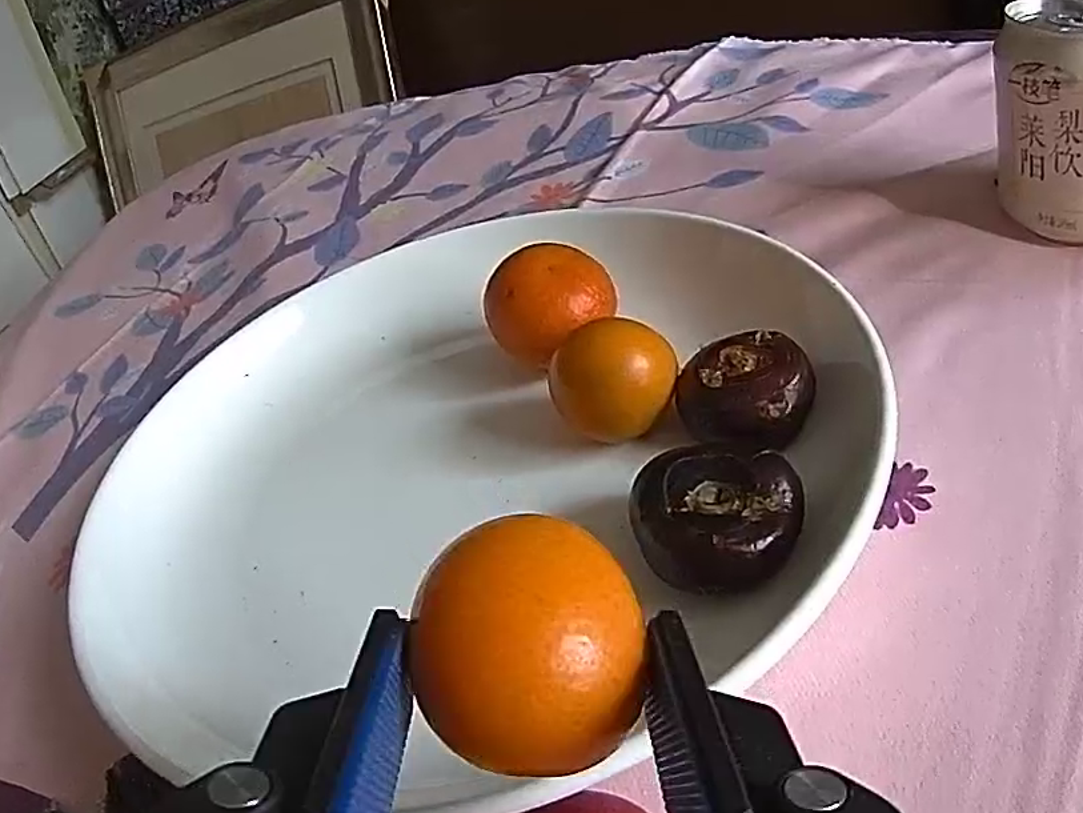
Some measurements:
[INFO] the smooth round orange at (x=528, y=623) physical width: 33 millimeters.
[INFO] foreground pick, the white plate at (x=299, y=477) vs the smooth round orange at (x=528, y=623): The smooth round orange.
